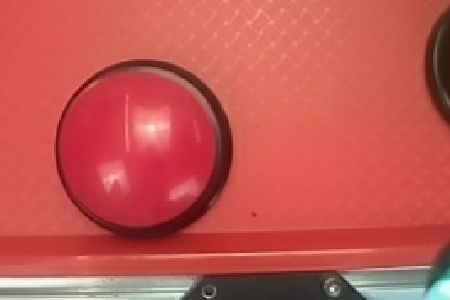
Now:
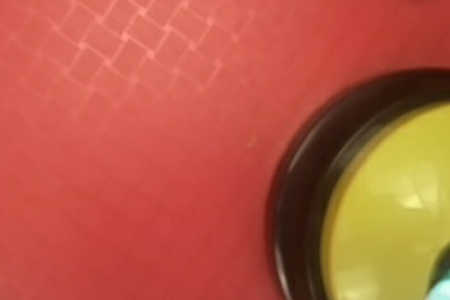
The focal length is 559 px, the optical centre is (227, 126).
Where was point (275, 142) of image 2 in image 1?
[435, 12]
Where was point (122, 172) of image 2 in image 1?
[354, 13]
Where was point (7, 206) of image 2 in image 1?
[293, 19]
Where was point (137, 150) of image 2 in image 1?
[364, 3]
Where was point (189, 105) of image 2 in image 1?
out of view
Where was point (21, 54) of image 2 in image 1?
out of view
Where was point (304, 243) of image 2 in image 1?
out of view
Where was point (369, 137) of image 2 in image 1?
out of view
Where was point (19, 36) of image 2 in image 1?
out of view
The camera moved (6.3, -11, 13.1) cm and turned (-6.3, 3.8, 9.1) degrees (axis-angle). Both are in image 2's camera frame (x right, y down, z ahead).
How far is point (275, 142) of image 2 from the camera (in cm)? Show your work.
In image 1: (435, 12)
Lens distortion: small
Corrected for the turn = (435, 12) rotated by (6.3, -3.8, -9.1) degrees = (374, -80)
Disparity in y = -80 - 142 = -222 px
Pixels from centre = -80 - 126 = -206 px
Depth = (focal length * move down - pixels from centre * move ahead) / disparity = (559 * (-11) - (-206) * 13.1) / (-222) = (-6149 - (-2698.6)) / (-222) = -3450.4 / (-222) = 15.5 cm
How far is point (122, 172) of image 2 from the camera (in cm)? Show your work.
In image 1: (354, 13)
Lens distortion: small
Corrected for the turn = (354, 13) rotated by (6.3, -3.8, -9.1) degrees = (294, -67)
Disparity in y = -67 - 172 = -239 px
Pixels from centre = -67 - 126 = -193 px
Depth = (focal length * move down - pixels from centre * move ahead) / disparity = (559 * (-11) - (-193) * 13.1) / (-239) = (-6149 - (-2528.3)) / (-239) = -3620.7 / (-239) = 15.1 cm
